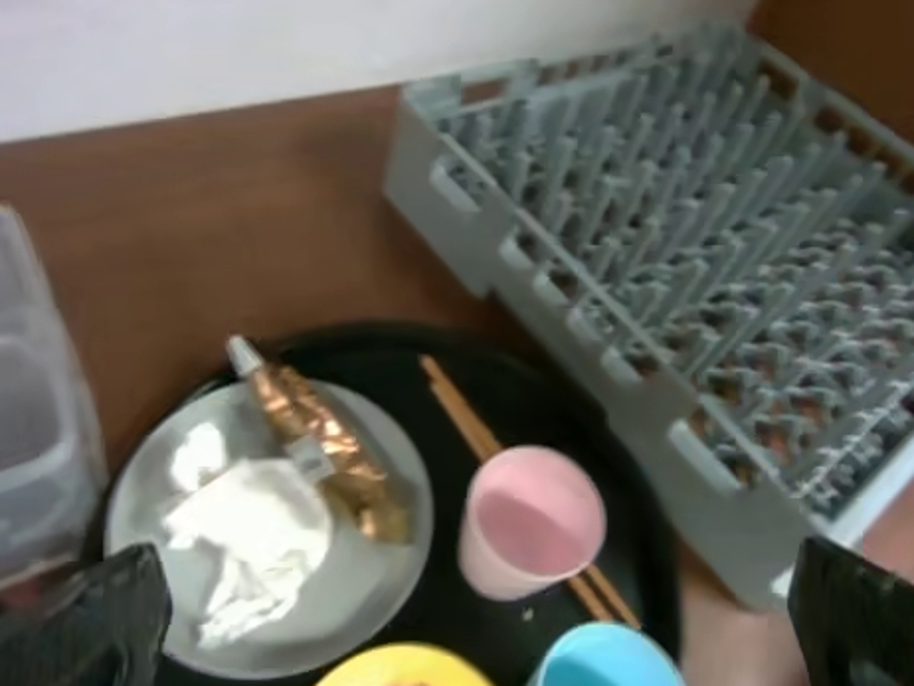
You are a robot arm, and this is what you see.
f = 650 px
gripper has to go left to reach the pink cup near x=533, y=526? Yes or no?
No
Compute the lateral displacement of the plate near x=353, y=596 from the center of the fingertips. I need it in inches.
Left: 3.1 in
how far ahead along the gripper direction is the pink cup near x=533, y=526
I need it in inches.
9.1 in
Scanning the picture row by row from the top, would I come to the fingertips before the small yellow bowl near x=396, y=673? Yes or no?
Yes
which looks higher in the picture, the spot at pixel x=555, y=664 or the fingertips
The fingertips
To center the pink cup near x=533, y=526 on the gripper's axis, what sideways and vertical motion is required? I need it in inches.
Right: 1.2 in / down: 7.6 in
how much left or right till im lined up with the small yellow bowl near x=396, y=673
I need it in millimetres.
Left: 45 mm
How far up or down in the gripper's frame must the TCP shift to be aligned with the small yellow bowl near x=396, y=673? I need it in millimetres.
Down: 228 mm
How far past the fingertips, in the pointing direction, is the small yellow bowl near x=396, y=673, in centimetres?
15.6 cm
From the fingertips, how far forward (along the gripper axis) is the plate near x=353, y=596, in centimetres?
21.1 cm
